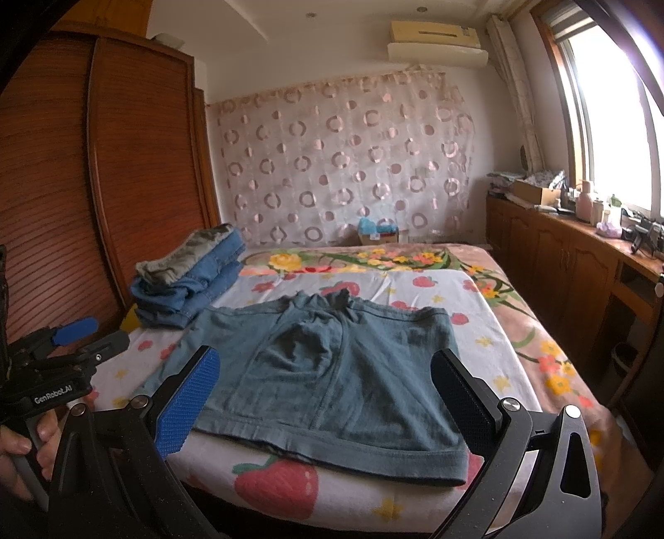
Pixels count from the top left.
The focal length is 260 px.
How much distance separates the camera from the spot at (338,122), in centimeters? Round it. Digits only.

183

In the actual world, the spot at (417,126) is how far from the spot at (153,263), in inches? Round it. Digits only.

81

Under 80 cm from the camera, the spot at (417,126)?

No.

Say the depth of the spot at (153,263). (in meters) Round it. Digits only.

0.47

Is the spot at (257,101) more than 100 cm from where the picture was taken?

Yes.

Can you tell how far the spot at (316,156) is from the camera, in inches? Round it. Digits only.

78

